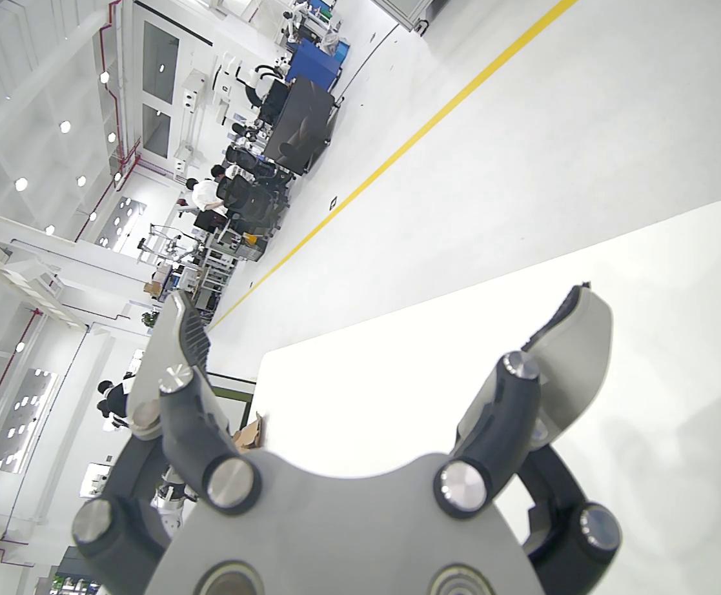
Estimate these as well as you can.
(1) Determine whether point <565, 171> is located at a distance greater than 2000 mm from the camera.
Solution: No.
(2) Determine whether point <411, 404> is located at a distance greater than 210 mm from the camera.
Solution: Yes.
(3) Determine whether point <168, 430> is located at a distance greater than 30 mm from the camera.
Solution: Yes.
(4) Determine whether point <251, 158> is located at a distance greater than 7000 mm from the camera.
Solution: No.
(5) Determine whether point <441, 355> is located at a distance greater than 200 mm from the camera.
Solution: Yes.
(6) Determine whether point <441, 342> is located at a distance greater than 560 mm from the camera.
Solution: No.
